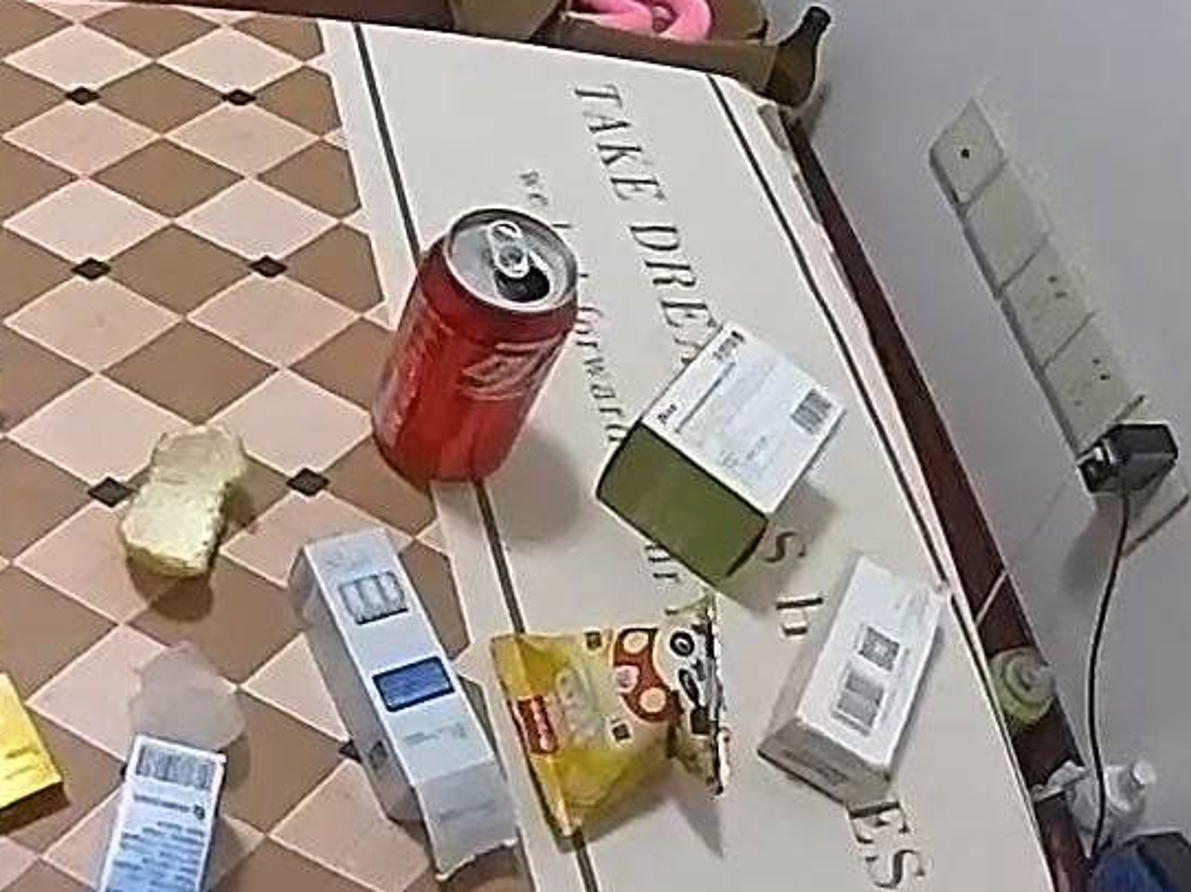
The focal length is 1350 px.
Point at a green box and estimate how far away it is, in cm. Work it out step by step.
Location: (713, 451)
Edges: (654, 543), (792, 361)
Size in the image = sqrt((792 - 654)^2 + (543 - 361)^2) = 228 px
Real size: about 10.3 cm
Distance = focal length * real size / size in the image = 1350 * 10.3 / 228 = 61.0 cm
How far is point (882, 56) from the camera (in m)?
1.32
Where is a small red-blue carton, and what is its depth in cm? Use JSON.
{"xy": [154, 877], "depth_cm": 40.2}
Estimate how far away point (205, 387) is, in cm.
57.5
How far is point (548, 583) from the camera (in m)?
0.57
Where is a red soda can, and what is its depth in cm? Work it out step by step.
Location: (473, 374)
Edges: (400, 320), (548, 377)
Size in the image = sqrt((548 - 400)^2 + (377 - 320)^2) = 159 px
Real size: about 6.2 cm
Distance = focal length * real size / size in the image = 1350 * 6.2 / 159 = 52.6 cm
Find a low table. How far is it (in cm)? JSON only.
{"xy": [163, 102], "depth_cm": 66.7}
